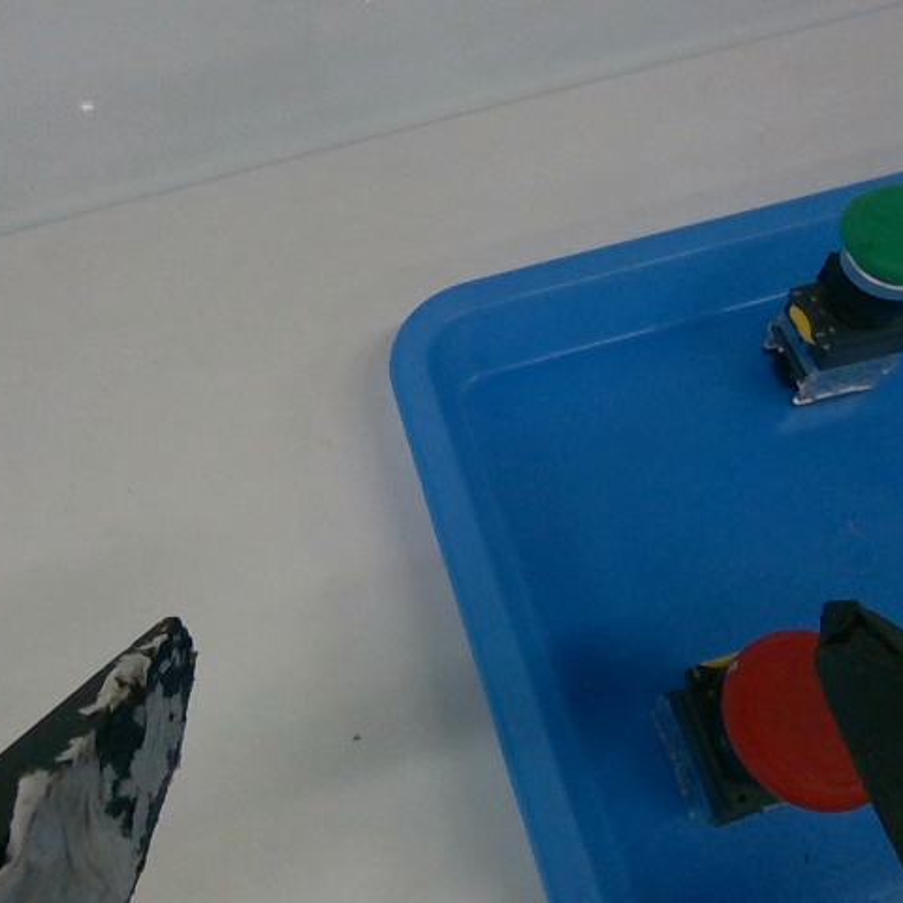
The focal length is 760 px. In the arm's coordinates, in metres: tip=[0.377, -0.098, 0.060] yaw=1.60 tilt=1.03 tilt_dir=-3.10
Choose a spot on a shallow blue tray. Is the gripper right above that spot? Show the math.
Shallow blue tray: pixel (640, 508)
Spot straight below the gripper: (503, 768)
Error right in the picture ≈ 0.055 m
Error up in the picture ≈ 0.088 m
Picture right, in the arm's axes = (cos(yaw), sin(yaw)) = (cos(1.60), sin(1.60)) = (-0.029, 1.000)
Picture up, in the arm's axes = (-sin(yaw), cos(yaw)) = (-1.000, -0.029)
Move = error right · picture right + error up · picture up = 0.055 · (-0.029, 1.000) + 0.088 · (-1.000, -0.029) = (-0.090, 0.052) m
Target = tip + move = (0.377, -0.098) + (-0.090, 0.052) = (0.287, -0.046) m
Length of the move = √((-0.090)² + 0.052²) = 0.104 m
Lined up (within 0.02 m)? 0.104 ≥ 0.02, so no
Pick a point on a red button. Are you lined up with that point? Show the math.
Red button: pixel (770, 668)
Spot straight below the gripper: (503, 768)
Error right in the picture ≈ 0.060 m
Error up in the picture ≈ 0.013 m
Picture right, in the arm's axes = (cos(yaw), sin(yaw)) = (cos(1.60), sin(1.60)) = (-0.029, 1.000)
Picture up, in the arm's axes = (-sin(yaw), cos(yaw)) = (-1.000, -0.029)
Move = error right · picture right + error up · picture up = 0.060 · (-0.029, 1.000) + 0.013 · (-1.000, -0.029) = (-0.015, 0.060) m
Target = tip + move = (0.377, -0.098) + (-0.015, 0.060) = (0.362, -0.038) m
Length of the move = √((-0.015)² + 0.060²) = 0.062 m
Lined up (within 0.02 m)? 0.062 ≥ 0.02, so no
